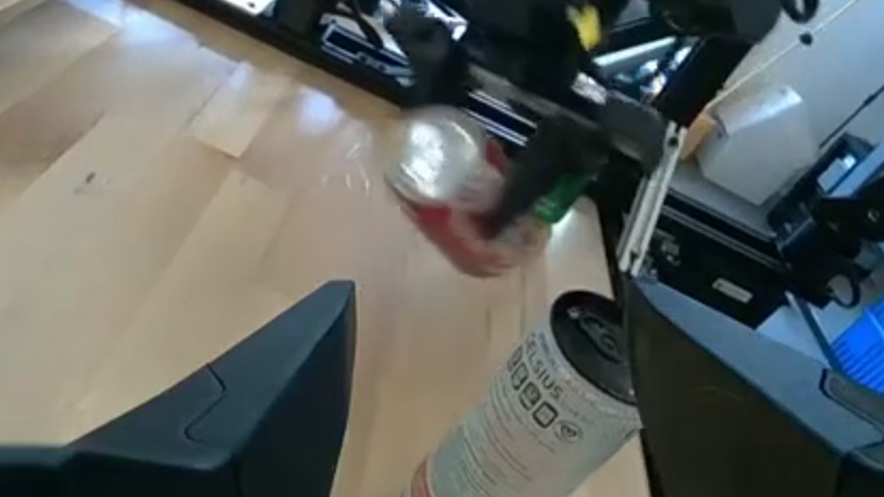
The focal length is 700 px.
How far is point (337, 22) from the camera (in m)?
0.707
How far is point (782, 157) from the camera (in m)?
3.341
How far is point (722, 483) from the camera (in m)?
0.077
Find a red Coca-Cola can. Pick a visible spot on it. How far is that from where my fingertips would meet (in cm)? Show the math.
Where the fingertips would meet: pixel (487, 308), depth ≈ 11.0 cm
Red Coca-Cola can: pixel (448, 166), depth ≈ 37.1 cm
Forward = object depth - fingertip depth = 37.1 - 11.0 = 26.1 cm
Right of the fingertips ≈ 0.3 cm
Down from the fingertips ≈ -3.1 cm
Total distance = √(forward² + right² + down²) = √(26.1² + 0.3² + (-3.1)²) = 26.3 cm
